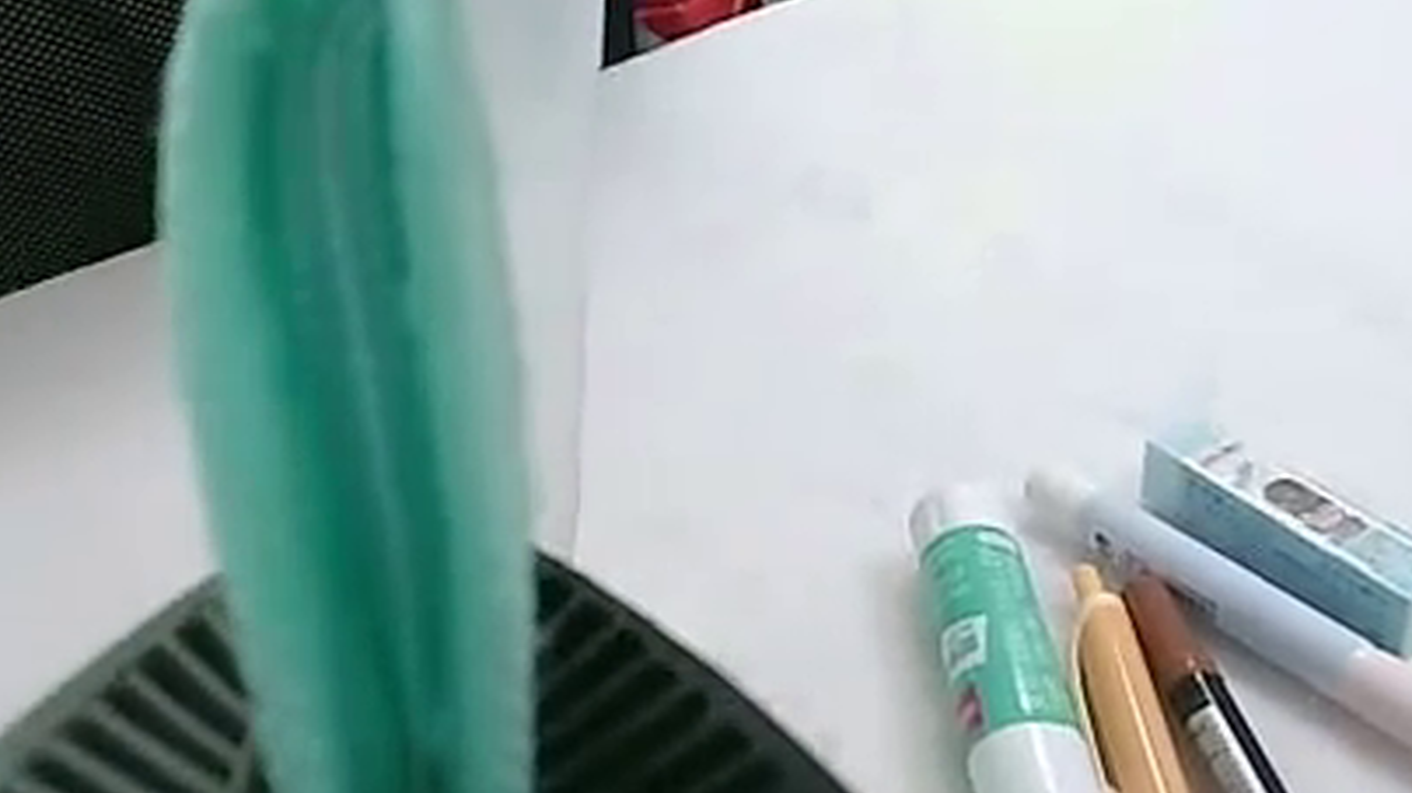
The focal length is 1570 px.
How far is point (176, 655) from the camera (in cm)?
10.5
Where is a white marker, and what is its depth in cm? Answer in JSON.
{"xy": [1333, 658], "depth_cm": 27.4}
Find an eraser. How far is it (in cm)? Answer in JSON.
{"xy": [1298, 536], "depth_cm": 28.6}
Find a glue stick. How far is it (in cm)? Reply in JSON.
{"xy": [1004, 651], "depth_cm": 27.3}
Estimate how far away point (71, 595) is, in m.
0.365
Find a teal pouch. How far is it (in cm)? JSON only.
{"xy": [379, 270], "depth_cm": 10.2}
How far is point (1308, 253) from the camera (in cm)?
37.0
